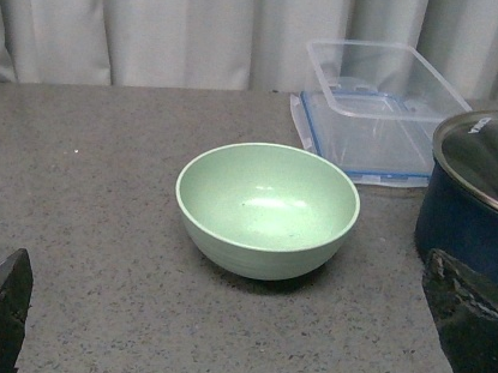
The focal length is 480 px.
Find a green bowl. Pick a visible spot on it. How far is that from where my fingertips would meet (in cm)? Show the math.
Where the fingertips would meet: at (216, 262), depth ≈ 10.0 cm
Green bowl: at (268, 209), depth ≈ 41.4 cm
Forward = object depth - fingertip depth = 41.4 - 10.0 = 31.4 cm
Right of the fingertips ≈ 6.9 cm
Down from the fingertips ≈ 2.5 cm
Straight-line distance = √(forward² + right² + down²) = √(31.4² + 6.9² + 2.5²) = 32.2 cm
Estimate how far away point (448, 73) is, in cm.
65.3
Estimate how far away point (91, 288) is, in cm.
35.3
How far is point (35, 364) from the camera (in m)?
0.298
